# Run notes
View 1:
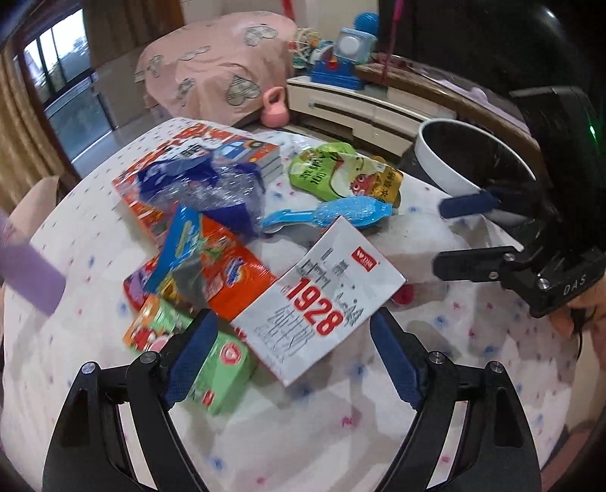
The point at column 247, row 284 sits 163 mm from the camera.
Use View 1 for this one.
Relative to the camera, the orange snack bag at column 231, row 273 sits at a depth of 159 mm.
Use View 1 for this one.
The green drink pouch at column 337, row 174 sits 214 mm from the camera.
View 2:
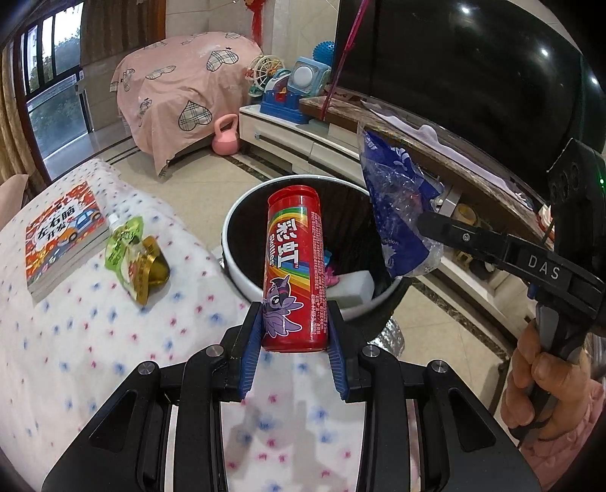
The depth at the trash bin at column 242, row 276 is 202 mm.
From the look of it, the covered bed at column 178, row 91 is 1012 mm from the camera.
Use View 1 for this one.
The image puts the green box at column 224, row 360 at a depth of 118 mm.
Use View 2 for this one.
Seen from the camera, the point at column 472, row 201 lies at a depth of 635 mm.
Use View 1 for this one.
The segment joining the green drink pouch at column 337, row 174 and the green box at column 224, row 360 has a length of 184 mm.
